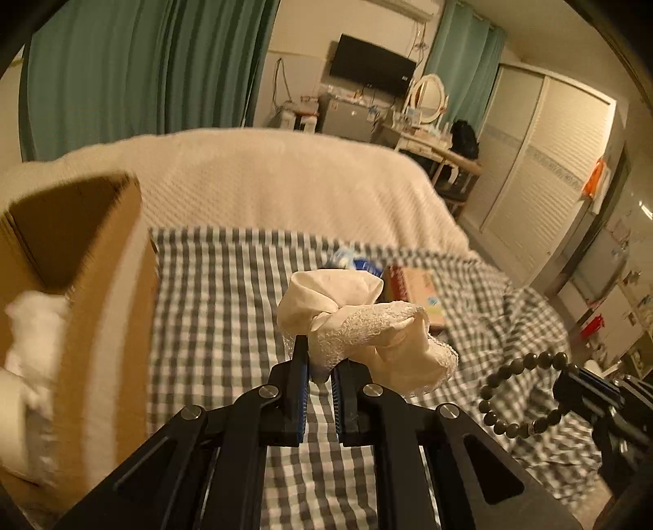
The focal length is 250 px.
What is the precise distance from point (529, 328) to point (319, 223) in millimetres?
402

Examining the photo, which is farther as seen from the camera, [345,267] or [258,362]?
[345,267]

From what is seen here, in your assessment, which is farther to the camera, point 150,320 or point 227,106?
point 227,106

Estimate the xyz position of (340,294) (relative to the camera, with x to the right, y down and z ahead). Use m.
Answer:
(0.012, 0.008, 0.128)

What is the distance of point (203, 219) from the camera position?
33.9cm

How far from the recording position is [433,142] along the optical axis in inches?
71.75

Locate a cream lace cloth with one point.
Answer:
(359, 326)

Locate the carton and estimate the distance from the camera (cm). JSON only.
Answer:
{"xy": [102, 294], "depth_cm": 11.4}

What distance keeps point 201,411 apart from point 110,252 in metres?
0.139

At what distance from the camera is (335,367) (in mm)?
94

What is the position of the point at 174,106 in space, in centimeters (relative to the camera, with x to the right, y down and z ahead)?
(-122.8, -149.0, 152.3)

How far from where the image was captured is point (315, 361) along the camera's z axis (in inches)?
4.06

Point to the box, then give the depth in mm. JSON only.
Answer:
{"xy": [412, 285], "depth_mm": 326}

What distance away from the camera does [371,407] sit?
7.0 centimetres

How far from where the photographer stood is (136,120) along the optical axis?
1233mm

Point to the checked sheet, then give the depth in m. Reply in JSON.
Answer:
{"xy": [212, 310], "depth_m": 0.264}

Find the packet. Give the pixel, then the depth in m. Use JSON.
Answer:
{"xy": [357, 261], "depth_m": 0.344}

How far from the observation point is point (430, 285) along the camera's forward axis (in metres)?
0.330

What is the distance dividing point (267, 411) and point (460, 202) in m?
2.042

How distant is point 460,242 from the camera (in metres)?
0.479

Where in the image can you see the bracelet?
[518,391]

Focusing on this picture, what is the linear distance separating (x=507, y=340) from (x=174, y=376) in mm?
479

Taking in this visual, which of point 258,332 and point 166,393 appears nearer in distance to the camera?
point 166,393
